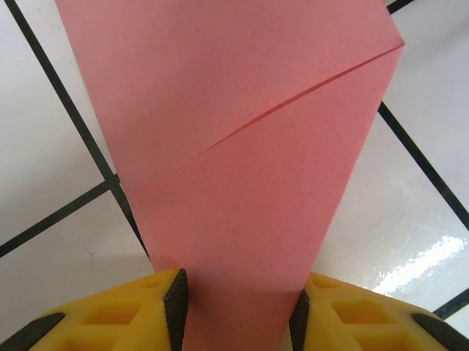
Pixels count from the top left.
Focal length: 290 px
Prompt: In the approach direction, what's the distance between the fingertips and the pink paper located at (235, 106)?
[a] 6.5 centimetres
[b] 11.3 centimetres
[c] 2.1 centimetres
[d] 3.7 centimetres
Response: [d]

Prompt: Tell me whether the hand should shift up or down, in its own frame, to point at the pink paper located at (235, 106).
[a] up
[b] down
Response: [a]

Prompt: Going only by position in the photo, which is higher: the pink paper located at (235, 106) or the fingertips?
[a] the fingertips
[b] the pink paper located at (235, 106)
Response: [b]

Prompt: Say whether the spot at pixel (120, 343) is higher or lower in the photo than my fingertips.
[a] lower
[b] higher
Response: [a]

